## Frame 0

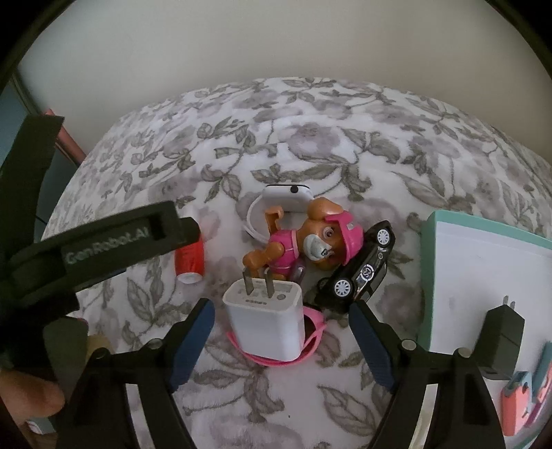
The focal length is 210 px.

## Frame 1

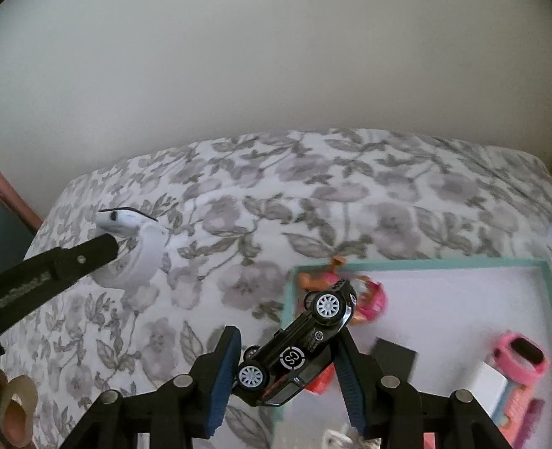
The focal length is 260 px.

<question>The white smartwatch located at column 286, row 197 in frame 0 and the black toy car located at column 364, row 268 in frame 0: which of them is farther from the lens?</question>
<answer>white smartwatch</answer>
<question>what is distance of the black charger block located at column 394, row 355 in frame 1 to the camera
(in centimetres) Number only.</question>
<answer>16.0</answer>
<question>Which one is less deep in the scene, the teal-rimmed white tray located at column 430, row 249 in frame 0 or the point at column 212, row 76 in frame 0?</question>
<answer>teal-rimmed white tray located at column 430, row 249 in frame 0</answer>
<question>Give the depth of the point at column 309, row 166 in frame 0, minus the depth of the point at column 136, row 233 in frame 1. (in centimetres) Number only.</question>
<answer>6.3</answer>
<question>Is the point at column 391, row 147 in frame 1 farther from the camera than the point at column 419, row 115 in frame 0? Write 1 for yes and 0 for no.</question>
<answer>1</answer>
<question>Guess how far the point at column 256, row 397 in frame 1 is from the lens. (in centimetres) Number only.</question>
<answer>9.0</answer>
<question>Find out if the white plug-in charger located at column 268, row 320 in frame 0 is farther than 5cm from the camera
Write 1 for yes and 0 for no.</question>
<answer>1</answer>
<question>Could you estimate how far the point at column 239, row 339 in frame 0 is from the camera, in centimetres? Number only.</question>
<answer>11.5</answer>
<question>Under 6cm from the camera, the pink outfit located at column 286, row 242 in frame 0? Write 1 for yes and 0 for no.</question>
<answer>0</answer>
